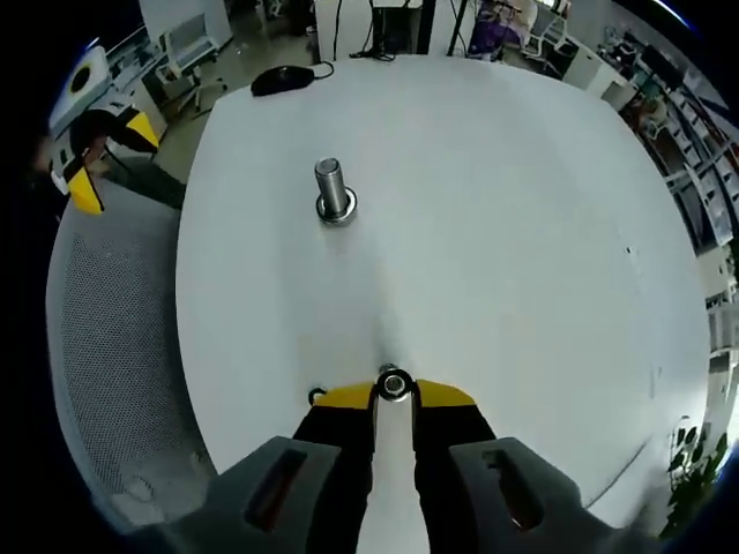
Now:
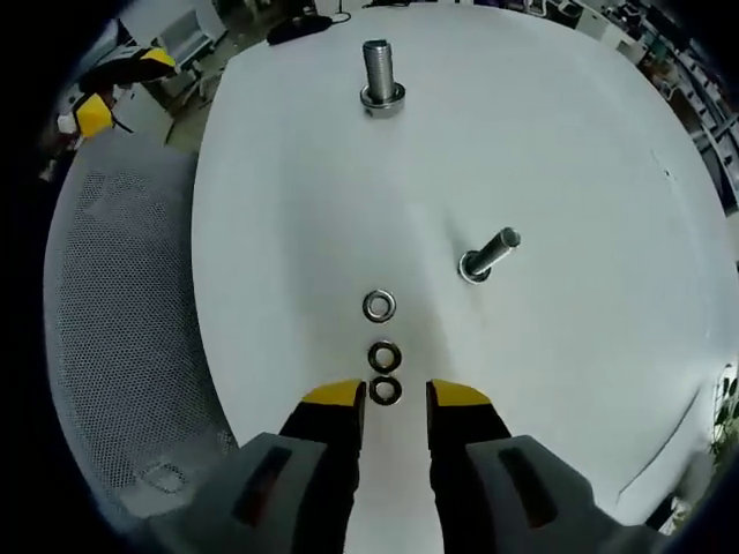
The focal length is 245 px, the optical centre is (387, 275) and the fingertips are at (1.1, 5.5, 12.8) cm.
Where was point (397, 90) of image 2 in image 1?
[351, 200]
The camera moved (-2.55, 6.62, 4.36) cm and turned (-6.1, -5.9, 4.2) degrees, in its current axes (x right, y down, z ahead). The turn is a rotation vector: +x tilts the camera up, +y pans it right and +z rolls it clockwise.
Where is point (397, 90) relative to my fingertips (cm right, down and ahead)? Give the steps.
In image 1: (351, 200)
Lens distortion: too large to triangulate
Depth by eye ≈ 15.4 cm
Right of the camera ≈ 0.8 cm
Down from the camera ≈ -14.8 cm
Offset = (right, down, depth) − fingertips = (0.8, -14.8, 15.4) − (1.1, 5.5, 12.8) = (-0.3, -20.3, 2.6) cm
Would the fingertips close on that exact spot? no
